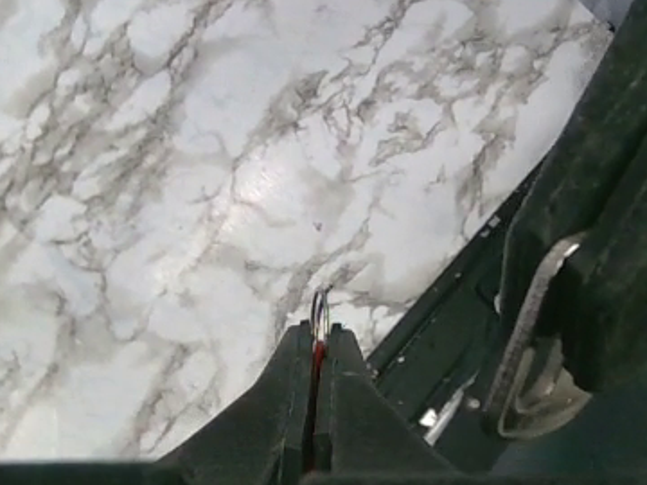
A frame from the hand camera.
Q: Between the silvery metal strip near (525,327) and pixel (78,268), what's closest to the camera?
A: silvery metal strip near (525,327)
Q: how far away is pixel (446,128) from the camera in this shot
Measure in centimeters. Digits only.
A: 68.3
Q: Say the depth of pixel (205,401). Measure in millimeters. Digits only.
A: 556
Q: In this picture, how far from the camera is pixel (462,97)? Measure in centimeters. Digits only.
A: 69.8
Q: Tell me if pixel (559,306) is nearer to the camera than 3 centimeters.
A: No
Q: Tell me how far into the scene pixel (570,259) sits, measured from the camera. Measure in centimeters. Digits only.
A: 6.1
